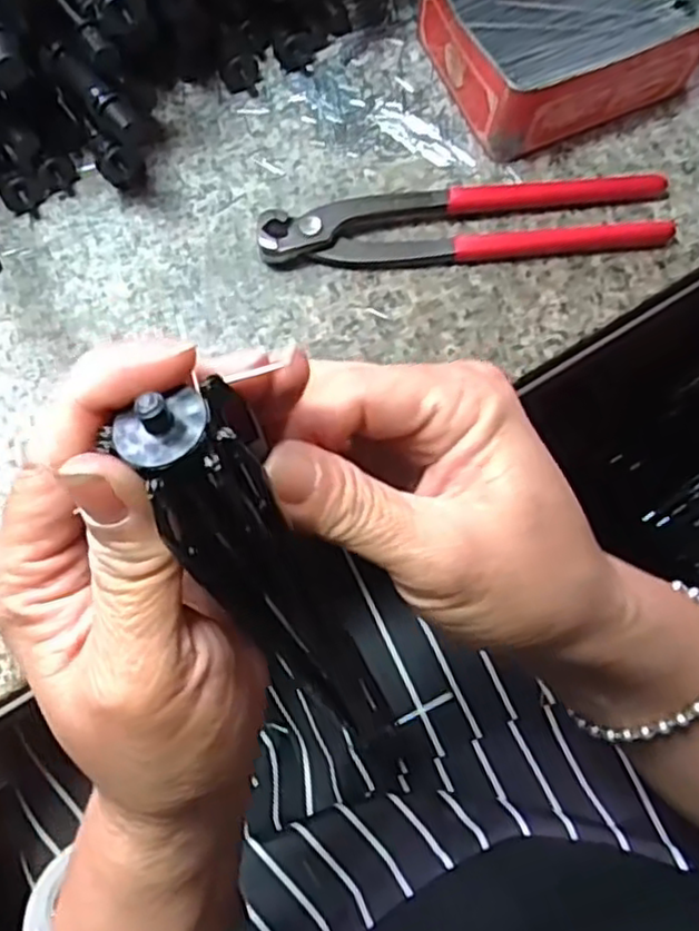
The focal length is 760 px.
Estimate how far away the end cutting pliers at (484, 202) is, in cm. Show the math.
Edge pixels: (259, 252), (668, 220)
Real size parallel to the image plane ≈ 19.9 cm
Size in the image = √((668 − 259)² + (252 − 220)²) = 410 px
Depth = focal length × real size / size in the image = 760 × 19.9 / 410 = 36.9 cm
